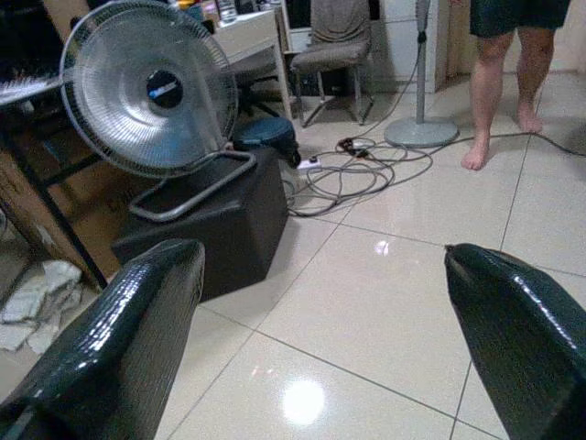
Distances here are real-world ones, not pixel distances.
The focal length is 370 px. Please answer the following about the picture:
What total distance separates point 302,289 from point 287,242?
0.235 metres

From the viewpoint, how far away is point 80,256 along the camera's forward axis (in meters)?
1.085

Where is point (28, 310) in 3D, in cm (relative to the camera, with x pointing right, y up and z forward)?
(-80.7, -26.9, 112.2)

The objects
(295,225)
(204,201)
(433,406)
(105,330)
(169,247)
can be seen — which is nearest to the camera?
(105,330)

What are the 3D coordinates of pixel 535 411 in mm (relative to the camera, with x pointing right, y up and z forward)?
(44, -35, 70)

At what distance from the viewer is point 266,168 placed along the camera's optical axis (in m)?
1.206

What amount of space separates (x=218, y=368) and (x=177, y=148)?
58.7 centimetres

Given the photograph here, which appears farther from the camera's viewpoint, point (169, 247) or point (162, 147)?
point (162, 147)

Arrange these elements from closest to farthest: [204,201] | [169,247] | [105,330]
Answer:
1. [105,330]
2. [169,247]
3. [204,201]

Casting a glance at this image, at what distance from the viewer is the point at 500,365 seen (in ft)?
0.260

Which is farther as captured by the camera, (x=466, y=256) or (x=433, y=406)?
(x=433, y=406)

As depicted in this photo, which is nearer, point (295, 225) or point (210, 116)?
point (210, 116)

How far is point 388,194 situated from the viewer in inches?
56.97

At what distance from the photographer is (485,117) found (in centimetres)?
147.7

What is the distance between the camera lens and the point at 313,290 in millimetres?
1109

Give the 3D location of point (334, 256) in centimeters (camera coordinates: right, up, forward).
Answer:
(12.4, -11.5, 121.4)

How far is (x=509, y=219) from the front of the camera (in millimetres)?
1224

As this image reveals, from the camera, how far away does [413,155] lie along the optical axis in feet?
5.438

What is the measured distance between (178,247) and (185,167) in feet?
3.287

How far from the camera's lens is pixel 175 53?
98.0 cm

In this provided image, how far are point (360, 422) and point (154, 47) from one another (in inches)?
40.17

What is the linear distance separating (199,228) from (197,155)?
206mm

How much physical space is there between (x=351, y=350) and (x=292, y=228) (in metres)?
0.547
